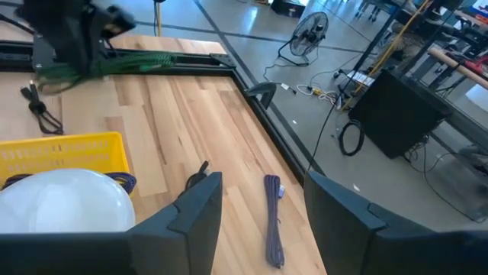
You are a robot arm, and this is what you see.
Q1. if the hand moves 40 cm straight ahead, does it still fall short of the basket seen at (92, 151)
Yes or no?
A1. no

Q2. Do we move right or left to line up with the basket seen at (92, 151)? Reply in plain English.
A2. To bring the tool in line with the basket seen at (92, 151), nudge it left.

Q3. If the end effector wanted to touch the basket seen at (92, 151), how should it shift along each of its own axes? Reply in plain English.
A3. The hand-frame displacement from the fingertips to the basket seen at (92, 151) is 23.2 cm to the left, 9.0 cm down and 23.6 cm forward.

